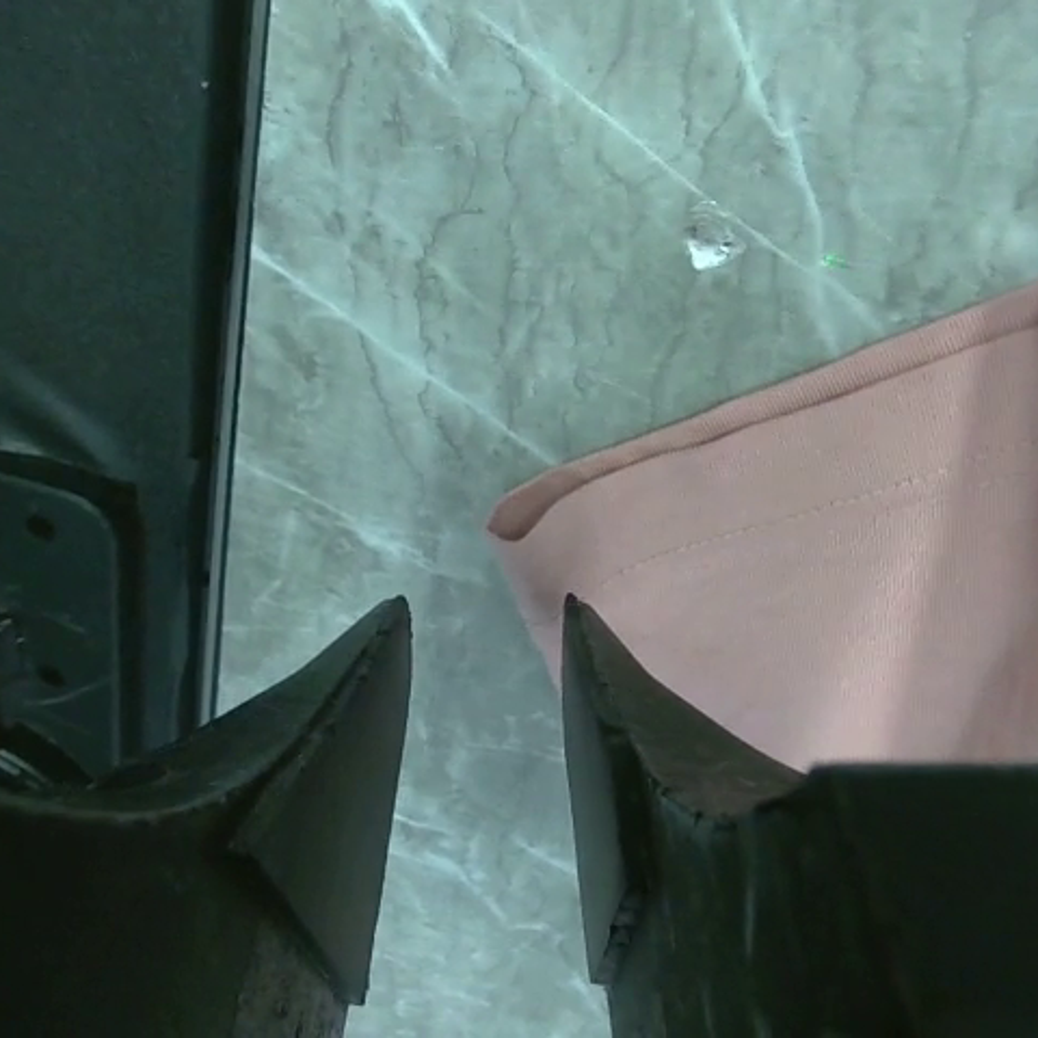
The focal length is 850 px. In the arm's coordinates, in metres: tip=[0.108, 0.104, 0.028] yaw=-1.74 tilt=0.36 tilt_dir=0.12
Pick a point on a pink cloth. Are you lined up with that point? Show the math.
Pink cloth: pixel (911, 552)
Going straight down, the gripper lands at: (497, 554)
Gap right in the picture ≈ 0.077 m
Gap up in the picture ≈ 0.005 m
Picture right, in the arm's axes = (cos(yaw), sin(yaw)) = (cos(-1.74), sin(-1.74)) = (-0.168, -0.986)
Picture up, in the arm's axes = (-sin(yaw), cos(yaw)) = (0.986, -0.168)
Move = gap right * picture right + gap up * picture up = 0.077 * (-0.168, -0.986) + 0.005 * (0.986, -0.168) = (-0.008, -0.077) m
New position = tip + move = (0.108, 0.104) + (-0.008, -0.077) = (0.100, 0.027) m
Distance to move = sqrt((-0.008)^2 + (-0.077)^2) = 0.077 m
Lined up (within 0.02 m)? 0.077 >= 0.02, so no
